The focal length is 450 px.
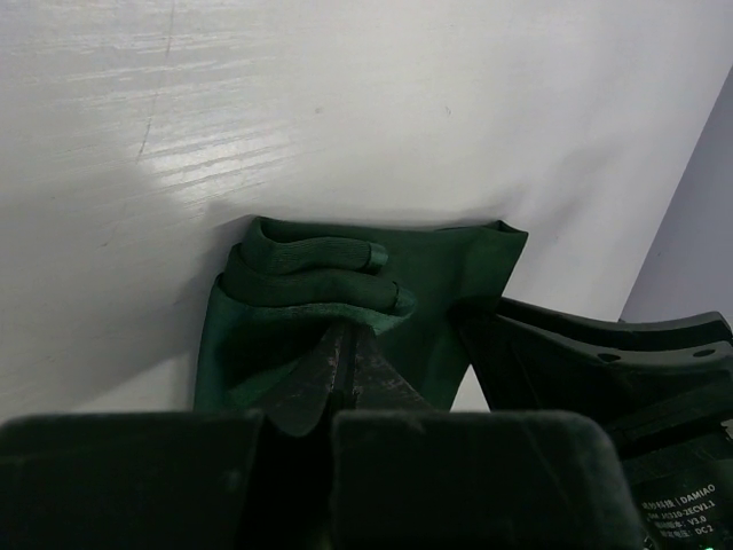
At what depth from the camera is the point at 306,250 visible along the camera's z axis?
0.14 m

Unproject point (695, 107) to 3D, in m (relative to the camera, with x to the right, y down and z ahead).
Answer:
(0.298, -0.159, 0.405)

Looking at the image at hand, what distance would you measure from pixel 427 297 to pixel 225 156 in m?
0.12

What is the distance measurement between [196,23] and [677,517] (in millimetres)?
237

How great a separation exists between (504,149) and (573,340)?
0.311 feet

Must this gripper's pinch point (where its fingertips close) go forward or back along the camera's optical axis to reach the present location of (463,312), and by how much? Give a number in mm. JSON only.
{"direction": "forward", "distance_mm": 79}

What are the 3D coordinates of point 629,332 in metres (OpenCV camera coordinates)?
(0.126, 0.025, 0.216)

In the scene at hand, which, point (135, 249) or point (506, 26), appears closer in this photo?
point (135, 249)

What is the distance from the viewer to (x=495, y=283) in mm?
227

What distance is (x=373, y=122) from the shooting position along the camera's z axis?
0.15 m

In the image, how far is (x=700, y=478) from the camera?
0.17m

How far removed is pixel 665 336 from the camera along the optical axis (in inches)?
8.21

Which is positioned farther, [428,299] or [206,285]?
[428,299]

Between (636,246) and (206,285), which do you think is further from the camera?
(636,246)

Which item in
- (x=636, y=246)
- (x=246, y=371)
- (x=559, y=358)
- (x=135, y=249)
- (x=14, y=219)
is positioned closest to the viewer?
(x=14, y=219)

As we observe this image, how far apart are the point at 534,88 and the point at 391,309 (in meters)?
0.13

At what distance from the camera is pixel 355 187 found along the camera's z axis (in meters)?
0.16

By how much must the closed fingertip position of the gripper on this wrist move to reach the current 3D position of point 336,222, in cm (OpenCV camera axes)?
(-0.6, -3.7, 0.9)

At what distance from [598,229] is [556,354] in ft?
0.71

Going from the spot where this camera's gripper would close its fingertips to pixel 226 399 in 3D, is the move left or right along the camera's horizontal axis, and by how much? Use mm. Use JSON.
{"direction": "left", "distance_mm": 41}

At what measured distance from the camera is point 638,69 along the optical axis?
0.28m

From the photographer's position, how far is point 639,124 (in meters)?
0.32

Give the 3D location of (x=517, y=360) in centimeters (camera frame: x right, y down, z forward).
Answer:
(7.0, 3.8, 21.3)

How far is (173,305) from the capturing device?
0.13 metres

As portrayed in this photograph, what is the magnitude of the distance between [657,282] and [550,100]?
1.573 feet

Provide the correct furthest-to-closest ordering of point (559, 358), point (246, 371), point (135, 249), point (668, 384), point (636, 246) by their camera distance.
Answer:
point (636, 246) → point (559, 358) → point (668, 384) → point (246, 371) → point (135, 249)

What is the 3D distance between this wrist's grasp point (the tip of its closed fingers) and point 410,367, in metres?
0.09
